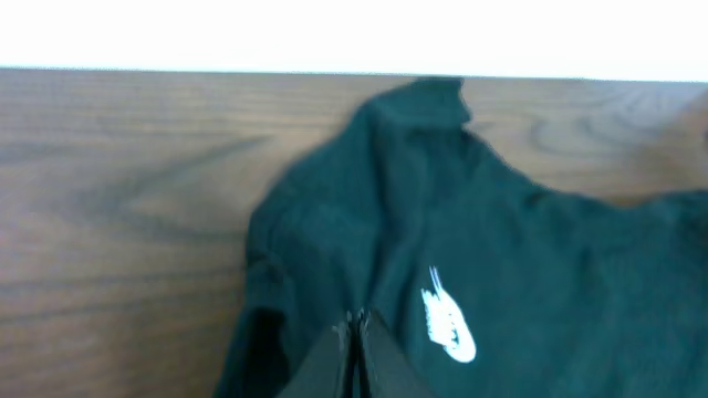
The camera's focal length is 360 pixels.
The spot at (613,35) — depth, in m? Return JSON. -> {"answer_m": 0.427}
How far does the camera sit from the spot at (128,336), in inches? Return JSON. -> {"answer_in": 5.8}
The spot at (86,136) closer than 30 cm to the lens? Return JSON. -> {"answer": true}
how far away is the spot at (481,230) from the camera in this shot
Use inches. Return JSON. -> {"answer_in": 9.7}
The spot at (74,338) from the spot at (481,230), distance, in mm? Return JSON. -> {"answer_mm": 226}
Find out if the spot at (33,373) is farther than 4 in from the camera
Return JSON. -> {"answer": true}
